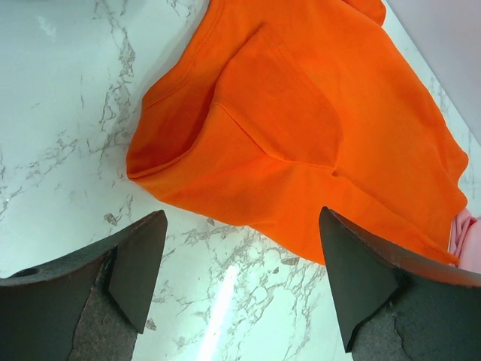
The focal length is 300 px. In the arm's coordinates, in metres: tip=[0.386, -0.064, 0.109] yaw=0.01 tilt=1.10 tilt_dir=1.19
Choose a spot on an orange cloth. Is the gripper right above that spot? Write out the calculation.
Orange cloth: pixel (291, 110)
Where the gripper would land: (167, 214)
Error right in the image ≈ 0.121 m
Error up in the image ≈ 0.100 m
Image right, in the arm's axes = (cos(yaw), sin(yaw)) = (cos(0.01), sin(0.01)) = (1.000, 0.010)
Image up, in the arm's axes = (-sin(yaw), cos(yaw)) = (-0.010, 1.000)
Move = error right × image right + error up × image up = 0.121 × (1.000, 0.010) + 0.100 × (-0.010, 1.000) = (0.120, 0.101) m
Target = tip + move = (0.386, -0.064) + (0.120, 0.101) = (0.506, 0.037) m
Distance to move = √(0.120² + 0.101²) = 0.157 m
Lined up (within 0.02 m)? 0.157 ≥ 0.02, so no
